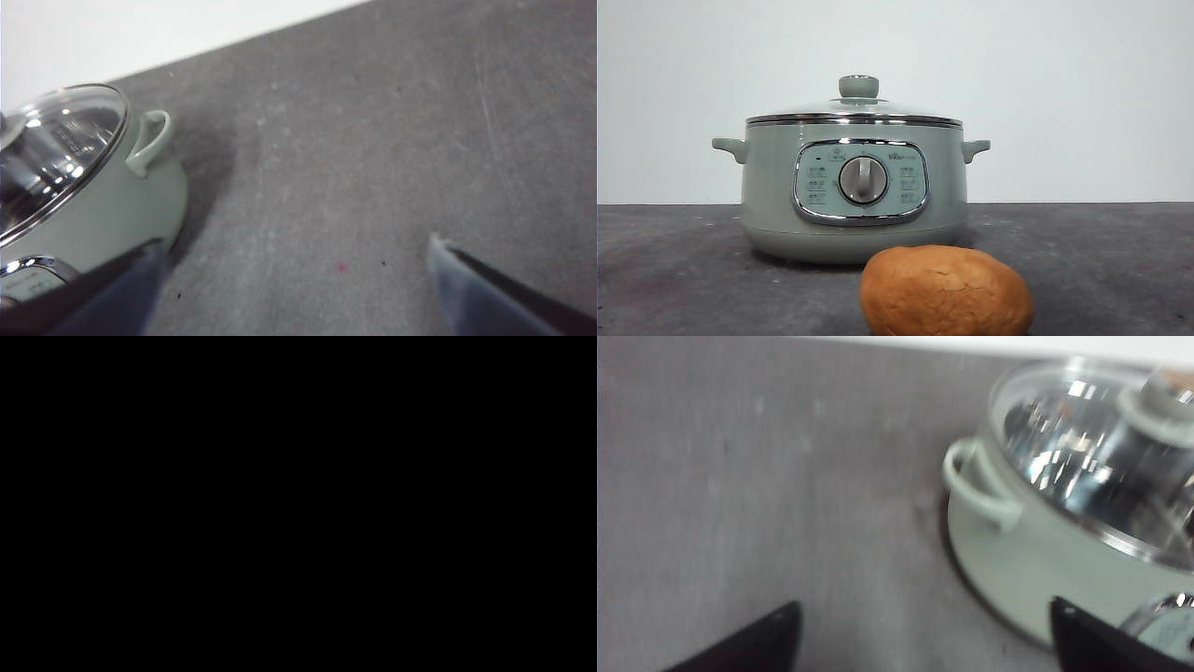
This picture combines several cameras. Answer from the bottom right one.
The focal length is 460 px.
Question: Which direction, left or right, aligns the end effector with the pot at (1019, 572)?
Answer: right

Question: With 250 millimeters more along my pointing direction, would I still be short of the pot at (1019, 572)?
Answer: no

